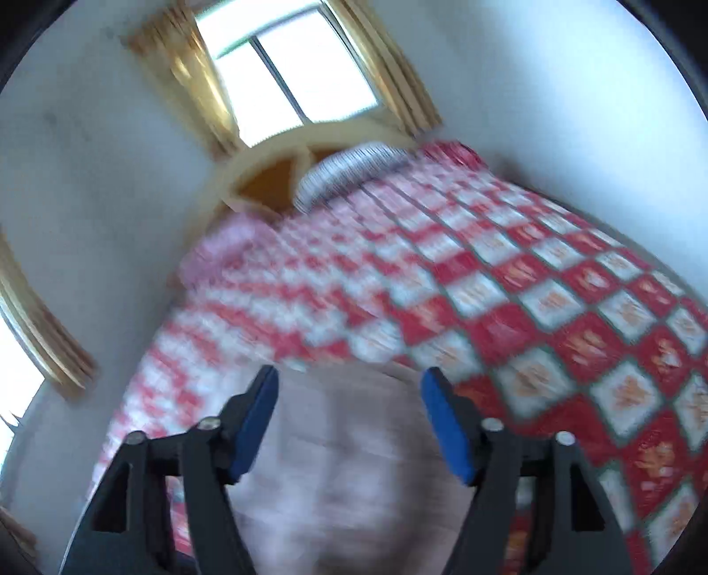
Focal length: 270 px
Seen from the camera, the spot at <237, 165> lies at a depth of 1438 millimeters.
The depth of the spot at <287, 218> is 1439 millimeters.
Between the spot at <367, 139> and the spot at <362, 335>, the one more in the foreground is the spot at <362, 335>.
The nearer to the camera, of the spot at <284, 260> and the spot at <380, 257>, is the spot at <380, 257>.
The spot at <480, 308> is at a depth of 380 millimeters.
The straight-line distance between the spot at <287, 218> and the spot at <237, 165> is 520 millimeters.
